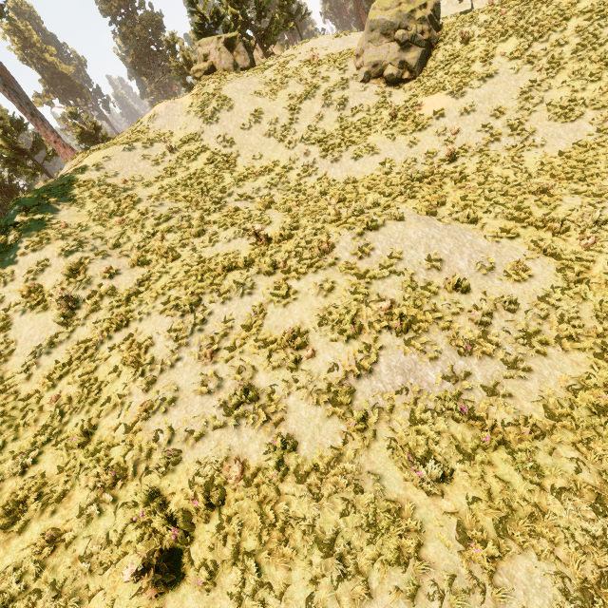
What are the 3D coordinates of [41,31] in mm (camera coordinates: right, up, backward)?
(-65561, 67932, -75875)

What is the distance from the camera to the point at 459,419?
613 centimetres

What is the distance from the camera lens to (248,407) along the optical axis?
22.7 ft

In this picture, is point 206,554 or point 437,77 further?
point 437,77

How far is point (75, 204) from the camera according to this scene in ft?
45.6

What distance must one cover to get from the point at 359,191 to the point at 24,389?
13.4m

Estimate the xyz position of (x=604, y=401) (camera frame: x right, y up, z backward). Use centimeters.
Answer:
(626, -203, -633)

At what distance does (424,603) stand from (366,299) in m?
5.97

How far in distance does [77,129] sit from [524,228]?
46.5m

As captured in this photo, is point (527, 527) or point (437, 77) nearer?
point (527, 527)

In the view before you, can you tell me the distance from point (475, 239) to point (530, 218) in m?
2.16

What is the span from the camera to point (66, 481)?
649 centimetres

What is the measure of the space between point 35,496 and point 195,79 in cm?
2493

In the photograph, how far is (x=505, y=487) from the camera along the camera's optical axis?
5320 mm

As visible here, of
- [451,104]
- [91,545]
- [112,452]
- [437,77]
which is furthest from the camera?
[437,77]

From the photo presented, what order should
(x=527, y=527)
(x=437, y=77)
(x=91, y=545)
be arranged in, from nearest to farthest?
(x=527, y=527)
(x=91, y=545)
(x=437, y=77)

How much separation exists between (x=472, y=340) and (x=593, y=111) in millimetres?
13620

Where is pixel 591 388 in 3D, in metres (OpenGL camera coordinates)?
(6.36, -1.86, -6.73)

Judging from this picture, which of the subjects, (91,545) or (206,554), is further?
(91,545)

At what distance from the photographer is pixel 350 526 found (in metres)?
5.04

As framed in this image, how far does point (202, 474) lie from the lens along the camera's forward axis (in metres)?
6.01

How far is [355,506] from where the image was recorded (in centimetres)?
522

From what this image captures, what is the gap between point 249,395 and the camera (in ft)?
22.5
